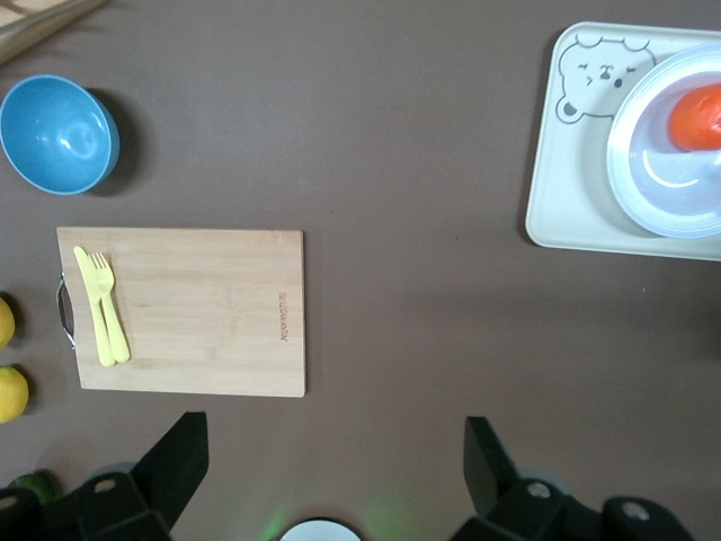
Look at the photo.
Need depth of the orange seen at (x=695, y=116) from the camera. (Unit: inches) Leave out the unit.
19.2
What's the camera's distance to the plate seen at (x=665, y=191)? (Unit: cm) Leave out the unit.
55.4
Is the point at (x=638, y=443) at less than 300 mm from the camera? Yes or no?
No.
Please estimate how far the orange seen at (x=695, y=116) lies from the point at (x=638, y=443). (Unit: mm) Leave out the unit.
453
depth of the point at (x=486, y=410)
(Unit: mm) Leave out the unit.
635
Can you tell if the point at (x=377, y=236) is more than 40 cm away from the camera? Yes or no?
Yes.
